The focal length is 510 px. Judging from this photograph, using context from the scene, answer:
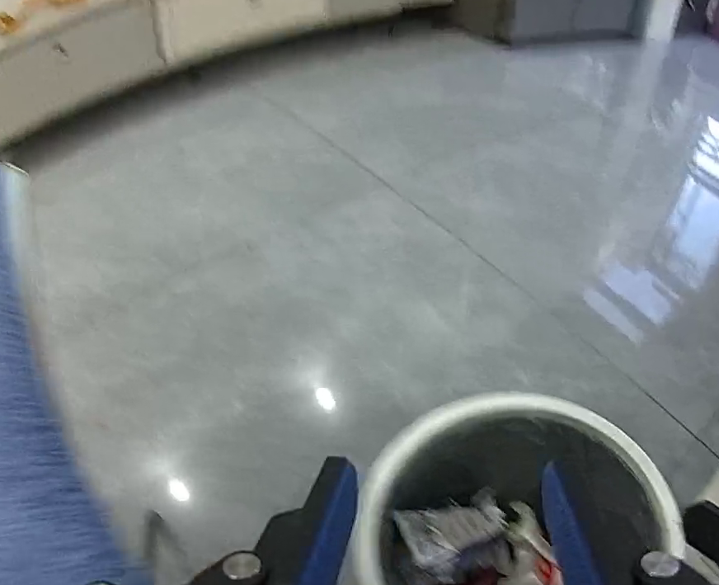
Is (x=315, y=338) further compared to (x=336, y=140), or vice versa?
(x=336, y=140)

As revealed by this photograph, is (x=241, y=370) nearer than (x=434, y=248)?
Yes

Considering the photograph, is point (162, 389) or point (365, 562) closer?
point (365, 562)

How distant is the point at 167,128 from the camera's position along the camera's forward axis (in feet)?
4.385

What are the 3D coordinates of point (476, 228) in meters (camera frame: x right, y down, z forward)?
(0.221, -0.124, 0.952)

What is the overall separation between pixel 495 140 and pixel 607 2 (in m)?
1.342

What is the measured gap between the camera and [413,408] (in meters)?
0.680

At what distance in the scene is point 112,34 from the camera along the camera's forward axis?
1237 millimetres

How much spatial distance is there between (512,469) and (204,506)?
0.397 meters

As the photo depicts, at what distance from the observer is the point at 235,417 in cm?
68.4

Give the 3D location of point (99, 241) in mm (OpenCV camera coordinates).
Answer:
(-570, -119, 997)

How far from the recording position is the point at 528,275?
85.7 centimetres

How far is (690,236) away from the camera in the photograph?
3.099 ft

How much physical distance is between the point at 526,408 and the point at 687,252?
0.779 metres

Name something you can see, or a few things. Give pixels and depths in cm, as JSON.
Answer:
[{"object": "grey floor", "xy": [376, 243], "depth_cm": 92.8}, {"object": "bin", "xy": [611, 429], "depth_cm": 35.8}]

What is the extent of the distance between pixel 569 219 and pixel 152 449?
87.7 cm

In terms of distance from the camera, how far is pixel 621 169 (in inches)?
44.31

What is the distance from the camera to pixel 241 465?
0.631 m
